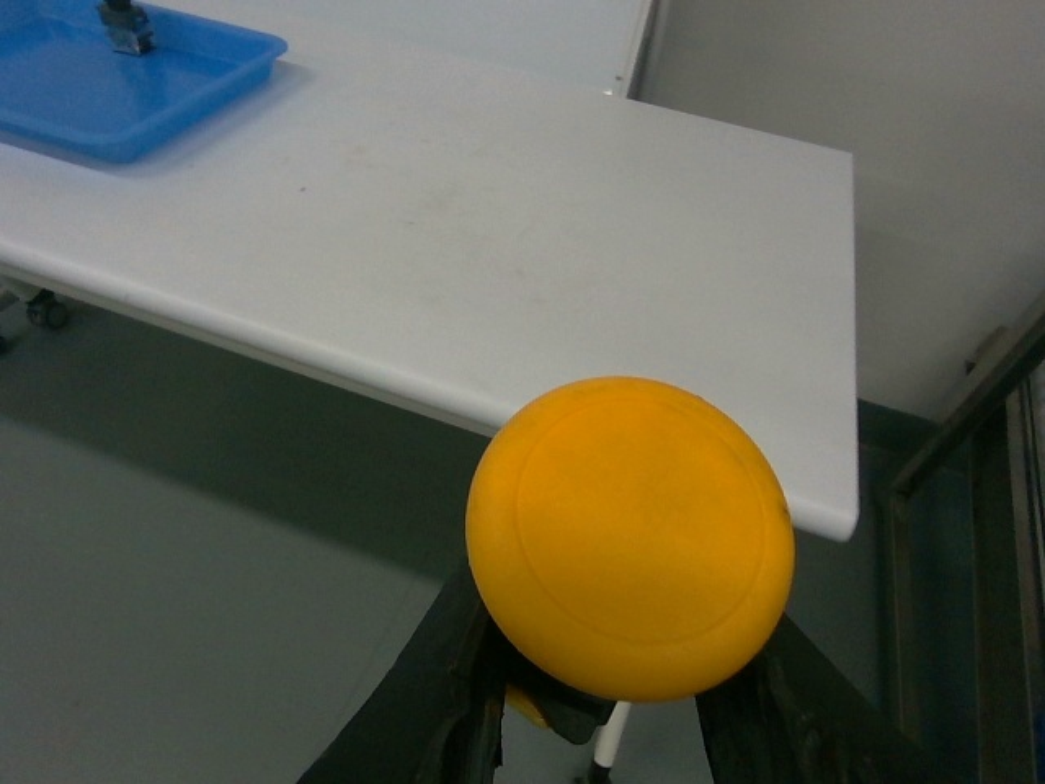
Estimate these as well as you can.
If the tray @ x=59, y=40 is the target, which direction of camera turn would correct the aim, left or right? left
Which vertical rule-of-thirds line is the tray @ x=59, y=40 nearer to: right or left? left
